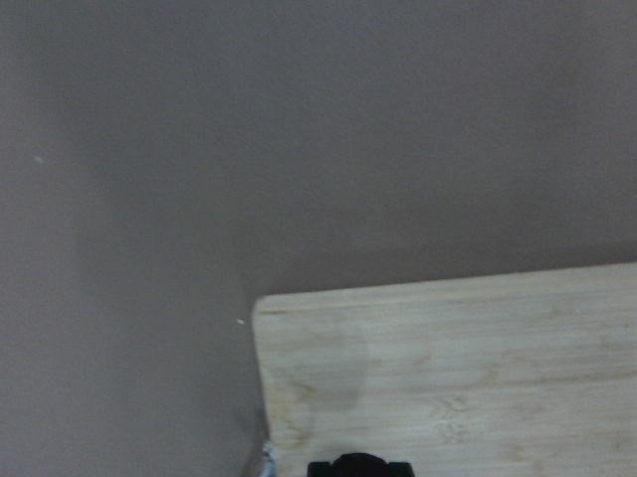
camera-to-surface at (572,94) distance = 0.17 m.
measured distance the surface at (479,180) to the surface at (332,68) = 0.07 m.
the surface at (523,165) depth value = 0.17 m.
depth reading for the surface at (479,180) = 0.18 m.
